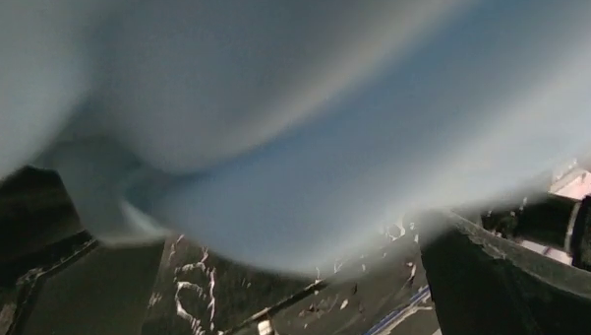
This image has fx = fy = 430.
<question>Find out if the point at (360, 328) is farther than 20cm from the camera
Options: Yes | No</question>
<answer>Yes</answer>
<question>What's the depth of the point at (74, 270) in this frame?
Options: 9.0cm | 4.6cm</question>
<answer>9.0cm</answer>
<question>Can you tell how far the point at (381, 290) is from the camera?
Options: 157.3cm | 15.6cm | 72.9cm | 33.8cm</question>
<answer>33.8cm</answer>
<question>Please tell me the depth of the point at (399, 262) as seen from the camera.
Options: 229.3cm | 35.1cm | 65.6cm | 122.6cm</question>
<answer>35.1cm</answer>
